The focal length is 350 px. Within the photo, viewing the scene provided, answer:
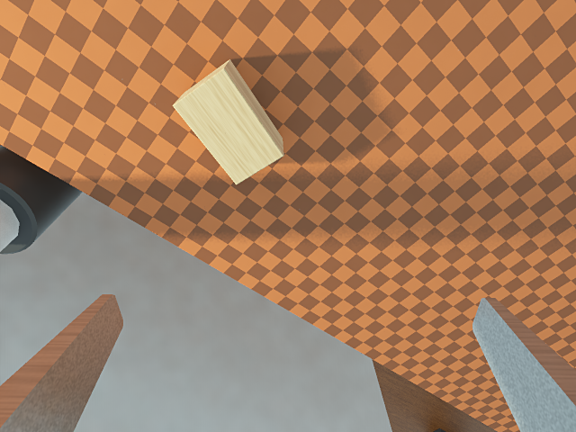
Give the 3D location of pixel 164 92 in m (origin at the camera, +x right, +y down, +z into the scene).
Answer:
(-0.104, -0.104, 0.293)

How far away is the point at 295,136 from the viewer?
318 millimetres

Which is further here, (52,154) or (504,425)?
(504,425)

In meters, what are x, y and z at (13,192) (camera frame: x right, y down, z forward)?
(-0.249, -0.022, 0.316)

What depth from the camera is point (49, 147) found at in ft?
1.030

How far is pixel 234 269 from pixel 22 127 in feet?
0.784

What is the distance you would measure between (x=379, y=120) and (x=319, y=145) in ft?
0.188

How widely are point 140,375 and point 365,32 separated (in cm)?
64.5

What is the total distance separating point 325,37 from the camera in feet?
0.907

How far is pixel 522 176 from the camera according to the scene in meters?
0.350

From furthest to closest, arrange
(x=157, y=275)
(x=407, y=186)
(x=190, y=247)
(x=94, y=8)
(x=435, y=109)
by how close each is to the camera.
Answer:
(x=157, y=275), (x=190, y=247), (x=407, y=186), (x=435, y=109), (x=94, y=8)

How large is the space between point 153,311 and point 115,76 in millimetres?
572

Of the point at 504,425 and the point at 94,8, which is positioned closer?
the point at 94,8

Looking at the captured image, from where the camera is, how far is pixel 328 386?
959mm

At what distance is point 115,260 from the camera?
76.3cm

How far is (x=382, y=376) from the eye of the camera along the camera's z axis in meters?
2.104

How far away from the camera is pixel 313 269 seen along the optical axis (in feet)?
1.322
